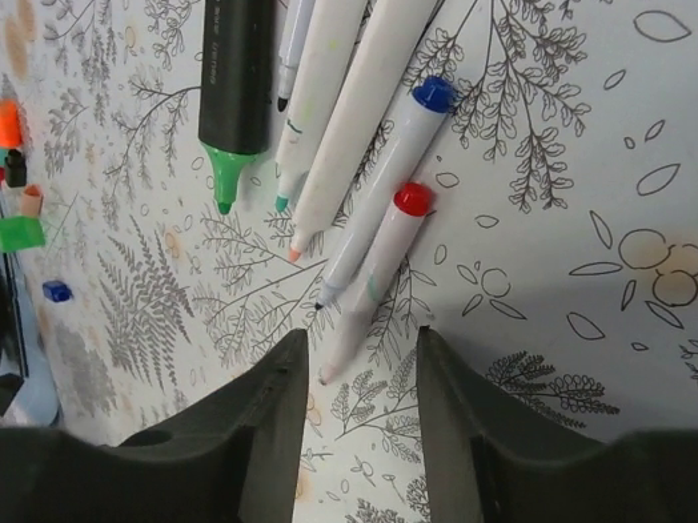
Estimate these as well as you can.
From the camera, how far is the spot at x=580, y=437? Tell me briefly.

About 0.075 meters.

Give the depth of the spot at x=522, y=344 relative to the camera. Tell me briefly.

Maybe 0.130 meters.

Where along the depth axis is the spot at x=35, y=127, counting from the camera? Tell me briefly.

The camera is 0.370 meters from the spot at x=35, y=127.

